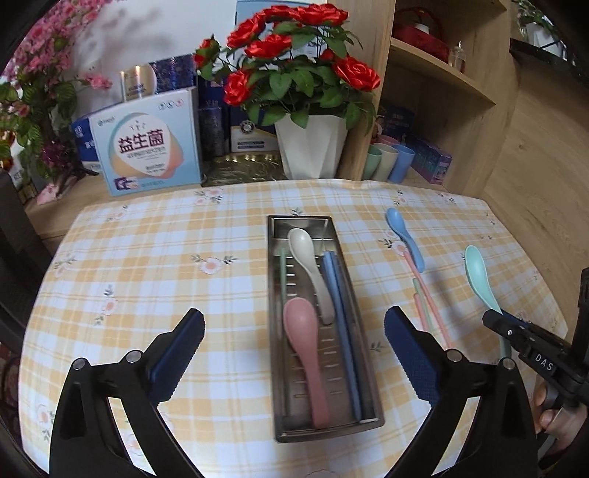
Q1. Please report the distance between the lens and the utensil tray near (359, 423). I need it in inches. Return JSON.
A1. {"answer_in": 5.9}

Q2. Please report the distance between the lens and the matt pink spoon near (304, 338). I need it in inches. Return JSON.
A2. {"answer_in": 8.9}

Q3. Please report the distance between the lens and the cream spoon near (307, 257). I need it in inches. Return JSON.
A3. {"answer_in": 12.2}

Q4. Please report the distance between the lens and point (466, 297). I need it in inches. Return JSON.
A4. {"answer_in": 11.5}

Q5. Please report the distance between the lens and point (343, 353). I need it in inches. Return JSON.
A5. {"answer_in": 9.0}

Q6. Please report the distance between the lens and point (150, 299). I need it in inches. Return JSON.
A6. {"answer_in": 9.9}

